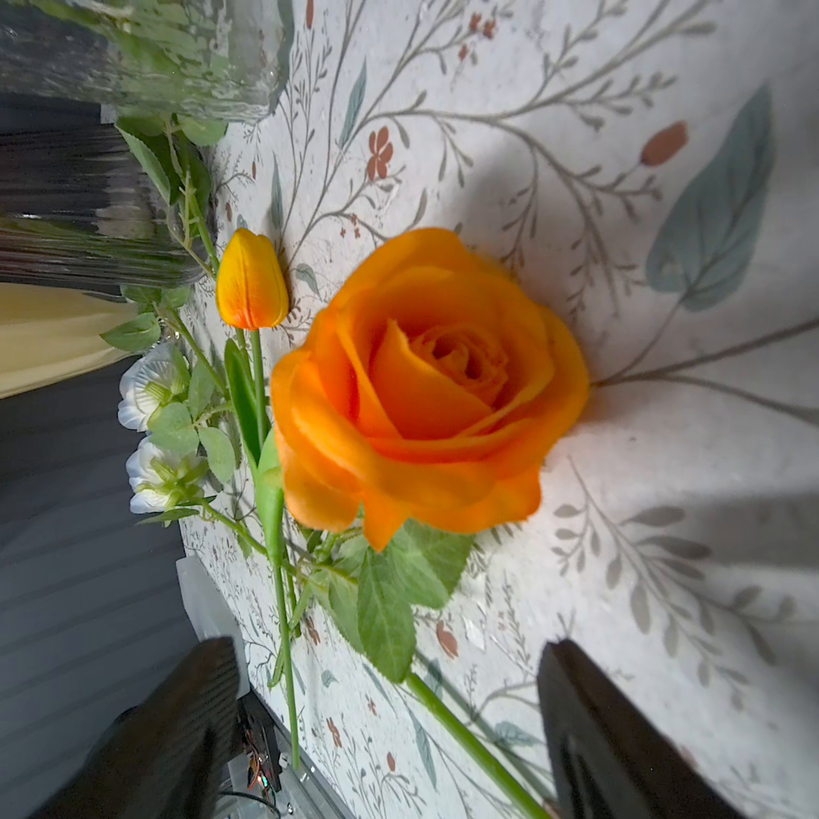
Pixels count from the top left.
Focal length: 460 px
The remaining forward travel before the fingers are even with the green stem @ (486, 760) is 1.1in.
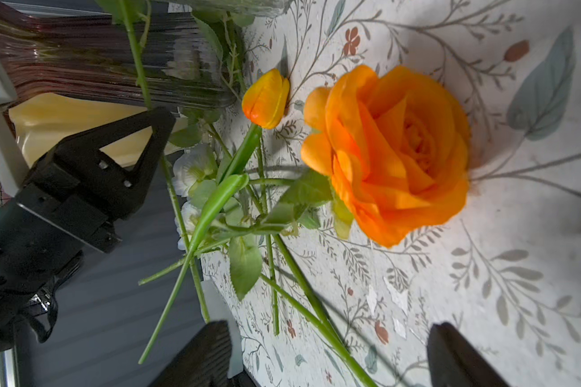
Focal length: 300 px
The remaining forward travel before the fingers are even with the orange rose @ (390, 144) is 1.5in.
